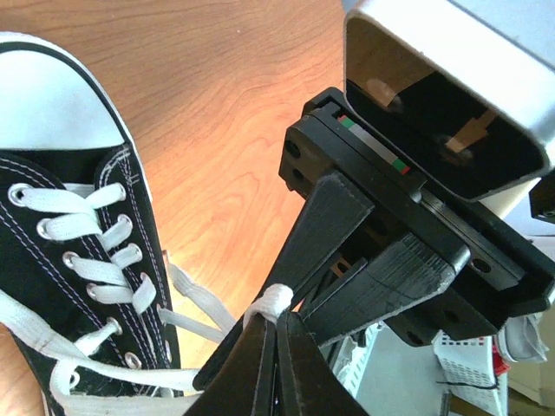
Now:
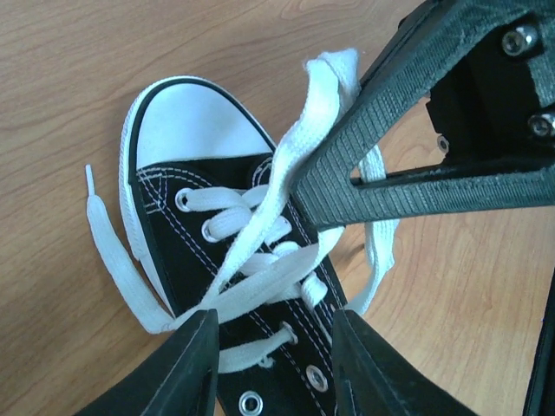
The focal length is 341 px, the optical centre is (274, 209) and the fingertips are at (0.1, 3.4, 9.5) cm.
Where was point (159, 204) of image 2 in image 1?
out of view
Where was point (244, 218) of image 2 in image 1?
[86, 226]
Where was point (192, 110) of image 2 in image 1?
[41, 89]
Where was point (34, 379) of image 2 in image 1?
out of view
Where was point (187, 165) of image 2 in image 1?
[27, 160]
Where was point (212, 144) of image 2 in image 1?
[58, 133]
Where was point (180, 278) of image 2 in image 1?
[7, 269]
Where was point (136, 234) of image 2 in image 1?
out of view
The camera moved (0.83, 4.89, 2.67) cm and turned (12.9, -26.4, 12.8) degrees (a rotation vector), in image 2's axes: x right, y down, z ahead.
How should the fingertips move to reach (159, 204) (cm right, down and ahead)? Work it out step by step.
Match in image 1: out of view, so can't triangulate
Depth by eye ≈ 14.1 cm
Right of the camera = (x - centre x) * depth / focal length = (159 - 274) * 14.1 / 341 = -4.8 cm
Down from the camera = (y - centre y) * depth / focal length = (204 - 209) * 14.1 / 341 = -0.2 cm
From the fingertips = (right, down, depth) - fingertips = (-4.8, -0.2, 14.1) - (0.1, 3.4, 9.5) = (-4.9, -3.6, 4.6) cm
Would the fingertips close on that exact spot? no
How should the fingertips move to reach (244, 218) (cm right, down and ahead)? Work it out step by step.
Match in image 1: (86, 226)
Lens distortion: small
Corrected for the turn = (86, 226) rotated by (-12.9, 26.4, -12.8) degrees = (270, 321)
Disparity in y = 321 - 218 = 103 px
Pixels from centre = 321 - 209 = 112 px
Depth = (focal length * move down - pixels from centre * move ahead) / disparity = (341 * 4.89 - 112 * 2.67) / 103 = (1667.49 - 299.04) / 103 = 1368.45 / 103 = 13.3 cm
Right of the camera = (x - centre x) * depth / focal length = (244 - 274) * 13.3 / 341 = -1.2 cm
Down from the camera = (y - centre y) * depth / focal length = (218 - 209) * 13.3 / 341 = 0.4 cm
From the fingertips = (right, down, depth) - fingertips = (-1.2, 0.4, 13.3) - (0.1, 3.4, 9.5) = (-1.3, -3.0, 3.8) cm
Would the fingertips close on that exact spot? no
